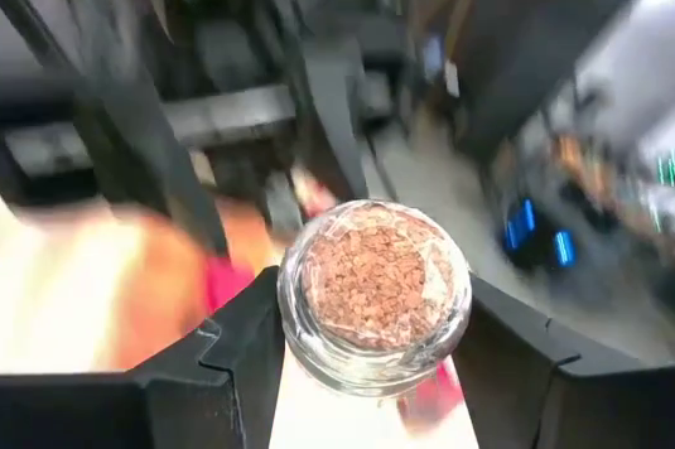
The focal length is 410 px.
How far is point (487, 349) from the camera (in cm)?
8.0
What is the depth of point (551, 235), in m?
3.144
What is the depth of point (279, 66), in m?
0.188
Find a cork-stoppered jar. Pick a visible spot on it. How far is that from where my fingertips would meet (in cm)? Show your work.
Where the fingertips would meet: pixel (374, 288), depth ≈ 10.9 cm
Cork-stoppered jar: pixel (374, 286), depth ≈ 7.6 cm
Forward = object depth - fingertip depth = 7.6 - 10.9 = -3.3 cm
Right of the fingertips ≈ -0.3 cm
Down from the fingertips ≈ -0.6 cm
Straight-line distance = sqrt(forward^2 + right^2 + down^2) = sqrt((-3.3)^2 + (-0.3)^2 + (-0.6)^2) = 3.4 cm
